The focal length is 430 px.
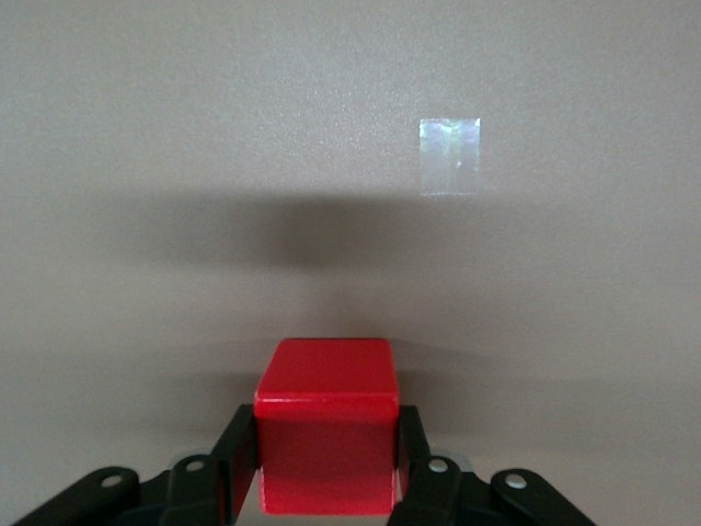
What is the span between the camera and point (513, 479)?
10.6 cm

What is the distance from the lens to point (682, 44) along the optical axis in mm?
154

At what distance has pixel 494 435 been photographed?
19.1 cm

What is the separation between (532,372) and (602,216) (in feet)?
0.23

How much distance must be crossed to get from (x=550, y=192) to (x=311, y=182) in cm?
9.3

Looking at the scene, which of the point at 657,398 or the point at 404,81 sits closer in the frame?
the point at 404,81

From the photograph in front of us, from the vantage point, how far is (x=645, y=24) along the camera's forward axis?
152mm

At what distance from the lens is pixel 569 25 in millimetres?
152

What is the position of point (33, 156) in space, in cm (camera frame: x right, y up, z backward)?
(-12.3, 4.3, -16.2)

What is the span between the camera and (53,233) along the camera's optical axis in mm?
169

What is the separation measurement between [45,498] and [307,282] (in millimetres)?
163

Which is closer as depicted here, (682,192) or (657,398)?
(682,192)

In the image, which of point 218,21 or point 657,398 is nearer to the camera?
point 218,21

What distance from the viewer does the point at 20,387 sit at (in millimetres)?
184

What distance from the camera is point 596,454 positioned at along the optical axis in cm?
19.3

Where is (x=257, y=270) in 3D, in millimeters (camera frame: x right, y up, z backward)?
(-39, -1, -172)

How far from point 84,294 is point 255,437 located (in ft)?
0.31

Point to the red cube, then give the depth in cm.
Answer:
[325, 423], 14.3 cm
